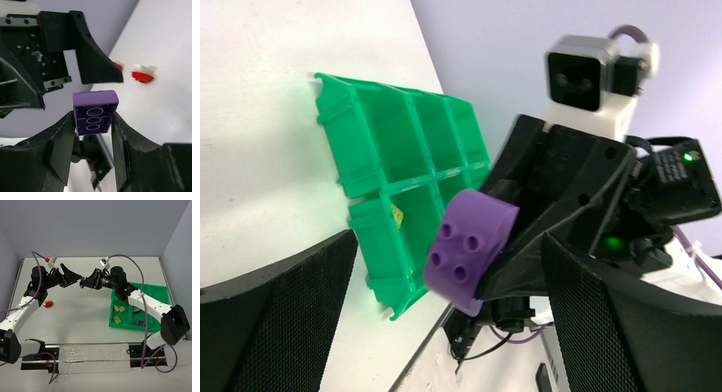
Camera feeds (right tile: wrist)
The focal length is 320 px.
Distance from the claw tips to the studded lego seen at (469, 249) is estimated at 0.013 meters.
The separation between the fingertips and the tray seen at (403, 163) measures 0.377 meters.
